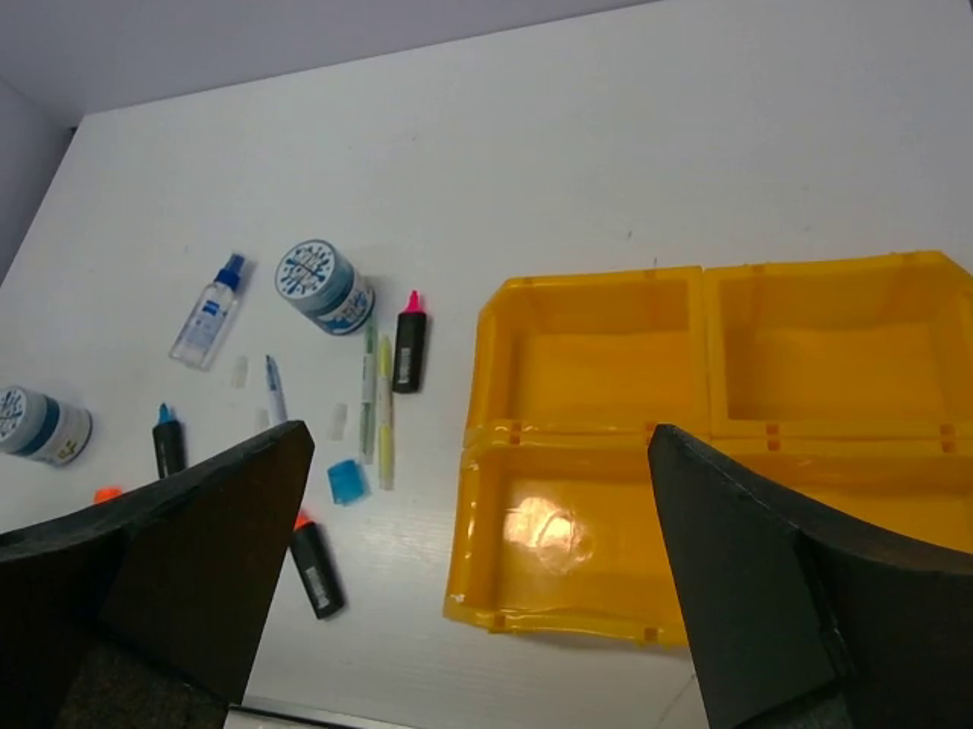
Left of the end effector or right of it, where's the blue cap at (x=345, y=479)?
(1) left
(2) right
1
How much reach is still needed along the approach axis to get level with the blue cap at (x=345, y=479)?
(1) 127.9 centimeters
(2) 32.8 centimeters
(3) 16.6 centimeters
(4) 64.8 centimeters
3
